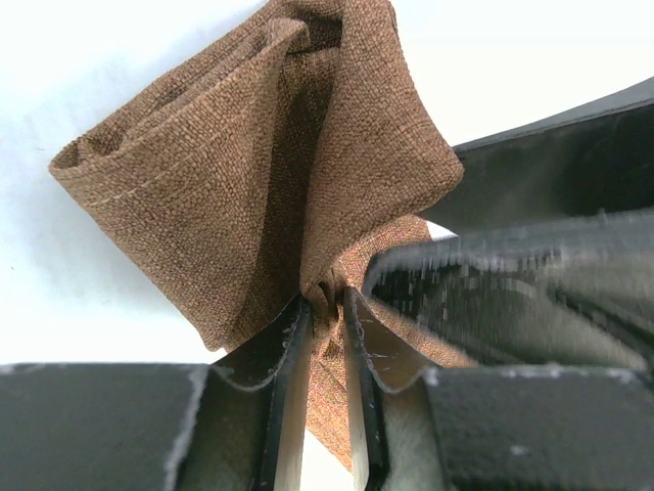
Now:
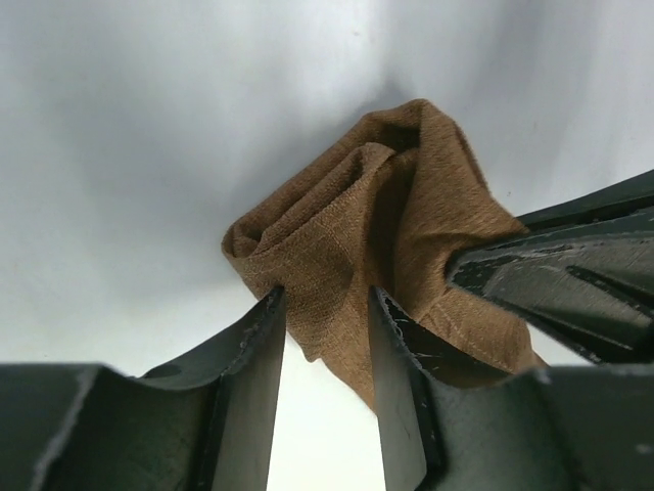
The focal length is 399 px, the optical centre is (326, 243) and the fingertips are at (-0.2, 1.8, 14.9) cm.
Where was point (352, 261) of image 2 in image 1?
[262, 192]
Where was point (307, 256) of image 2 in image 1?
[193, 169]
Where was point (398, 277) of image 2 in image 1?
[312, 223]
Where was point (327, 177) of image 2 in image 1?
[219, 65]
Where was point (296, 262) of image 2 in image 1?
[176, 179]
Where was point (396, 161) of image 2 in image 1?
[313, 62]
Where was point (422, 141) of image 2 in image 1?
[345, 27]
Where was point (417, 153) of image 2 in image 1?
[338, 49]
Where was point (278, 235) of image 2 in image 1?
[144, 132]
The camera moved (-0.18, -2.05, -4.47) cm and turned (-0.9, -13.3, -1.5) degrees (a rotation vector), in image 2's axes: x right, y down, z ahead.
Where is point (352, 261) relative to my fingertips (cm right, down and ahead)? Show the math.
Same point in image 1: (262, 192)
Lens distortion: small
With the camera's turn undone = (262, 192) rotated by (0.9, 13.3, 1.5) degrees = (357, 186)
Disparity in y = 186 - 261 = -75 px
Pixels from centre = 186 - 243 = -57 px
Depth = (focal length * move down - pixels from centre * move ahead) / disparity = (399 * (-2.05) - (-57) * (-4.47)) / (-75) = (-817.95 - 254.79) / (-75) = -1072.74 / (-75) = 14.3 cm
Right of the camera = (x - centre x) * depth / focal length = (352 - 326) * 14.3 / 399 = 0.9 cm
Down from the camera = (y - centre y) * depth / focal length = (261 - 243) * 14.3 / 399 = 0.6 cm
From the fingertips = (right, down, depth) - fingertips = (0.9, 0.6, 14.3) - (-0.2, 1.8, 14.9) = (1.1, -1.2, -0.6) cm
Would the fingertips close on that exact spot? maybe
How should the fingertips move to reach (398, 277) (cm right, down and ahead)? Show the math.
Same point in image 1: (312, 223)
Lens distortion: small
With the camera's turn undone = (312, 223) rotated by (0.9, 13.3, 1.5) degrees = (406, 217)
Disparity in y = 217 - 277 = -60 px
Pixels from centre = 217 - 243 = -26 px
Depth = (focal length * move down - pixels from centre * move ahead) / disparity = (399 * (-2.05) - (-26) * (-4.47)) / (-60) = (-817.95 - 116.22) / (-60) = -934.17 / (-60) = 15.6 cm
Right of the camera = (x - centre x) * depth / focal length = (398 - 326) * 15.6 / 399 = 2.8 cm
Down from the camera = (y - centre y) * depth / focal length = (277 - 243) * 15.6 / 399 = 1.3 cm
From the fingertips = (right, down, depth) - fingertips = (2.8, 1.3, 15.6) - (-0.2, 1.8, 14.9) = (3.0, -0.5, 0.7) cm
Would the fingertips close on that exact spot? maybe
